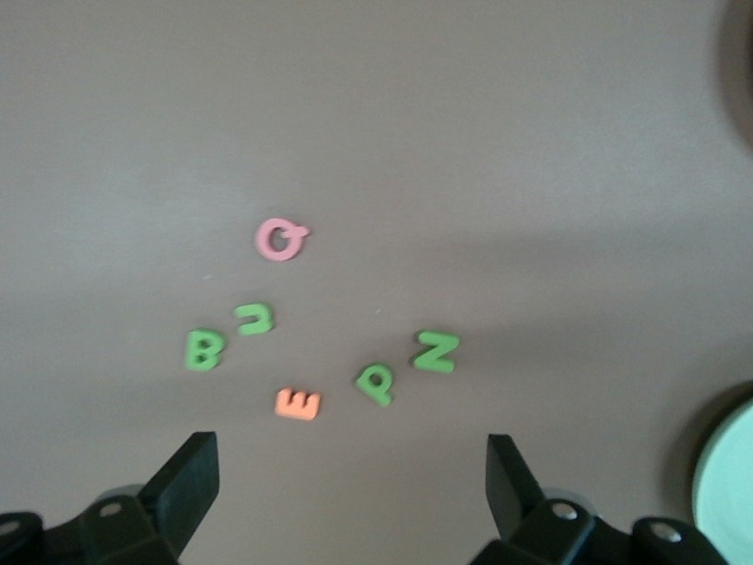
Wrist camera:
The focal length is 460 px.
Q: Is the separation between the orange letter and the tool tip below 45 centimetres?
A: Yes.
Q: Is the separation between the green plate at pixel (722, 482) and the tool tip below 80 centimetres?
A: Yes.
